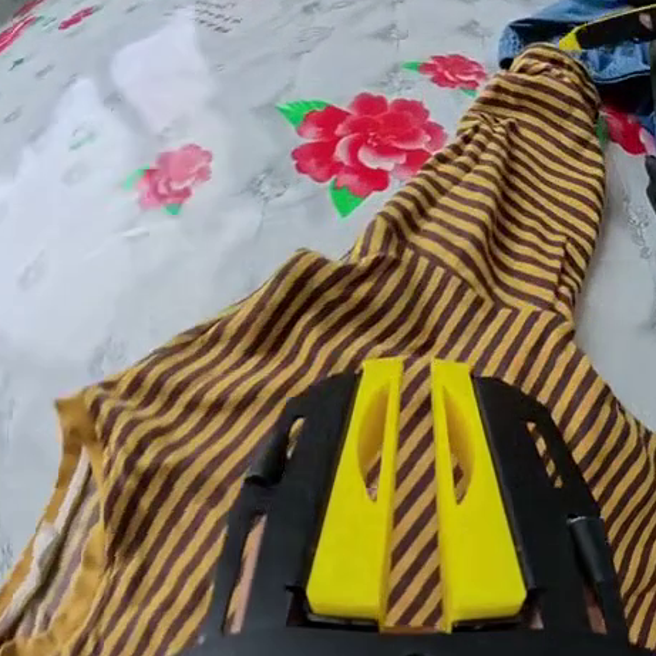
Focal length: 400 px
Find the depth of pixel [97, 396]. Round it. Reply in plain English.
0.18 metres from the camera.
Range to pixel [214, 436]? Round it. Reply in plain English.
It's roughly 0.17 metres from the lens.
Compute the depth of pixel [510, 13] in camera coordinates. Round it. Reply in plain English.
Close to 0.34 metres.
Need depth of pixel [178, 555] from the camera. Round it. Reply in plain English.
Roughly 0.15 metres from the viewpoint.
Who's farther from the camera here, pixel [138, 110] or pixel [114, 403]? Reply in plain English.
Pixel [138, 110] is deeper.
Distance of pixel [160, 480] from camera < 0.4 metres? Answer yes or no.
yes
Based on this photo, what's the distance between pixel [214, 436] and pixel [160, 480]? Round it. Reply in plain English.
Just about 0.03 metres.
